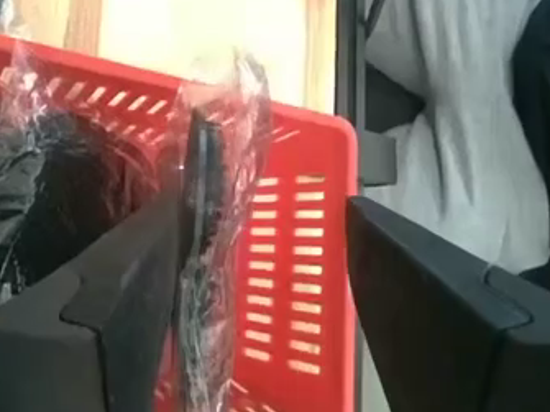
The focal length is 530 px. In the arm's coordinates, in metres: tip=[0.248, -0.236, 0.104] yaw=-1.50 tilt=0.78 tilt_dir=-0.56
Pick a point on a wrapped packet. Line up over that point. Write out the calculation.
Wrapped packet: pixel (209, 222)
Where the gripper would land: (96, 242)
Offset right in the picture ≈ -0.013 m (measured parallel to the ground, though from here the point appears right of the landing spot)
Offset up in the picture ≈ -0.001 m
Picture right, in the arm's axes = (cos(yaw), sin(yaw)) = (cos(-1.50), sin(-1.50)) = (0.071, -0.997)
Picture up, in the arm's axes = (-sin(yaw), cos(yaw)) = (0.997, 0.071)
Move = offset right × picture right + offset up × picture up = -0.013 × (0.071, -0.997) + (-0.001) × (0.997, 0.071) = (-0.002, 0.013) m
Goal = tip + move = (0.248, -0.236) + (-0.002, 0.013) = (0.246, -0.223) m
Length of the move = √((-0.002)² + 0.013²) = 0.013 m
Already lined up (within 0.02 m)? 0.013 < 0.02, so yes
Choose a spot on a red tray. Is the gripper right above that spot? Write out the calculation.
Red tray: pixel (291, 197)
Where the gripper would land: (96, 242)
Offset right in the picture ≈ 0.071 m
Offset up in the picture ≈ 0.019 m
Picture right, in the arm's axes = (cos(yaw), sin(yaw)) = (cos(-1.50), sin(-1.50)) = (0.071, -0.997)
Picture up, in the arm's axes = (-sin(yaw), cos(yaw)) = (0.997, 0.071)
Move = offset right × picture right + offset up × picture up = 0.071 × (0.071, -0.997) + 0.019 × (0.997, 0.071) = (0.024, -0.069) m
Goal = tip + move = (0.248, -0.236) + (0.024, -0.069) = (0.272, -0.305) m
Length of the move = √(0.024² + (-0.069)²) = 0.073 m
Lined up (within 0.02 m)? 0.073 ≥ 0.02, so no
